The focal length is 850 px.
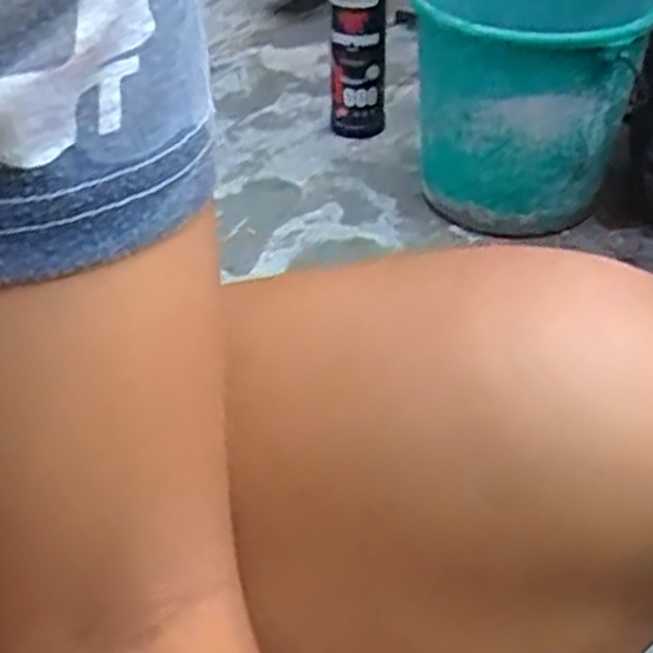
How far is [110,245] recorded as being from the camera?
0.569 feet

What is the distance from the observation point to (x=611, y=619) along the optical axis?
0.696 feet

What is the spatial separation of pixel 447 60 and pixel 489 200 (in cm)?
16.5

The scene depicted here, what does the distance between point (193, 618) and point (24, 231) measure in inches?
3.77

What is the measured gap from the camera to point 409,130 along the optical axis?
1.218 meters

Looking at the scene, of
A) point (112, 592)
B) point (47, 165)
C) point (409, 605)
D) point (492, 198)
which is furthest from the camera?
point (492, 198)

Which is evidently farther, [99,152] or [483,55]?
[483,55]

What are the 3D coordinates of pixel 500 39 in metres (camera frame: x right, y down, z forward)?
(0.182, -0.298, 0.886)

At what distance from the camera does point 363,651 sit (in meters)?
0.224

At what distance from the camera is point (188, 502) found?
197 millimetres

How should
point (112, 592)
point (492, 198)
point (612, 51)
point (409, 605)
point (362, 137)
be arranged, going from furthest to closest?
point (362, 137) → point (492, 198) → point (612, 51) → point (409, 605) → point (112, 592)

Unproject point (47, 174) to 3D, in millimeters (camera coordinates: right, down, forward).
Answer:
(-53, -29, 164)

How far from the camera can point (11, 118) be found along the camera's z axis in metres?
0.155

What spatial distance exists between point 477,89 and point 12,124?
0.785 metres

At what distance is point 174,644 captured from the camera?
0.644 feet

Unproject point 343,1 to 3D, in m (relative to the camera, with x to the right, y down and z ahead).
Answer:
(0.022, -0.412, 1.086)

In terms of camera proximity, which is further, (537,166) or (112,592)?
(537,166)

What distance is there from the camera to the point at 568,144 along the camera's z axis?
3.058 feet

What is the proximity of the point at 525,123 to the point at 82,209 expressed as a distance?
31.95 inches

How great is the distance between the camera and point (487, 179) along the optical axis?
0.976 meters

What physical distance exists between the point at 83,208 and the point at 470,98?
77.7 centimetres

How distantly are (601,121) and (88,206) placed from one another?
0.823 meters
